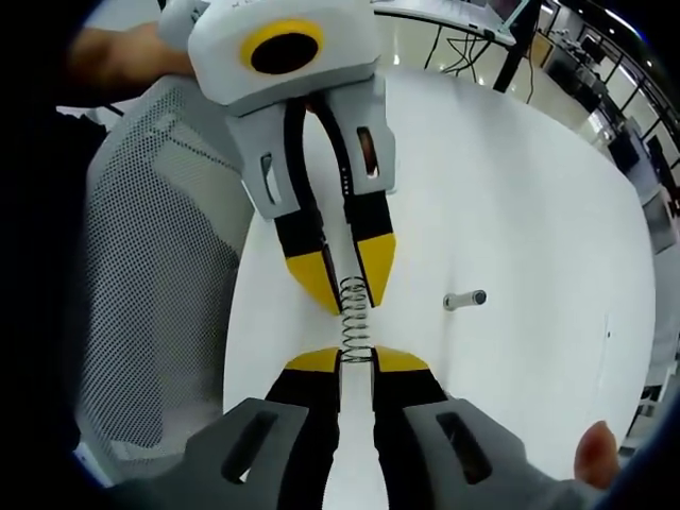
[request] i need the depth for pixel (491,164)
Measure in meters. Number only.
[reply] 0.247
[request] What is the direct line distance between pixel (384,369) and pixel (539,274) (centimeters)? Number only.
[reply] 24.8
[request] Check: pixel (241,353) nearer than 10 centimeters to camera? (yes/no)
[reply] No.
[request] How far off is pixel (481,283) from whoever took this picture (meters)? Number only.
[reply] 0.202
